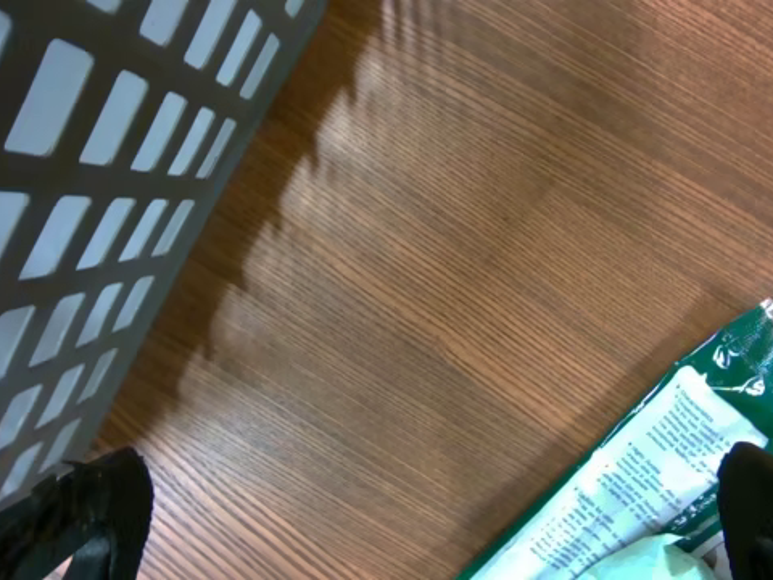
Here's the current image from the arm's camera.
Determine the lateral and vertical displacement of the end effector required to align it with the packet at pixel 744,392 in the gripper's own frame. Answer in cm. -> 14.0 right; 7.8 down
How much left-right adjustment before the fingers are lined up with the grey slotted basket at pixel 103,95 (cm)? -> 9.2 left
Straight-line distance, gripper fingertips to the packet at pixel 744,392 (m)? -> 0.206
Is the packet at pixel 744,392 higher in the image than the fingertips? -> yes
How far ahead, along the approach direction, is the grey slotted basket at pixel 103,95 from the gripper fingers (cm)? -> 7.8
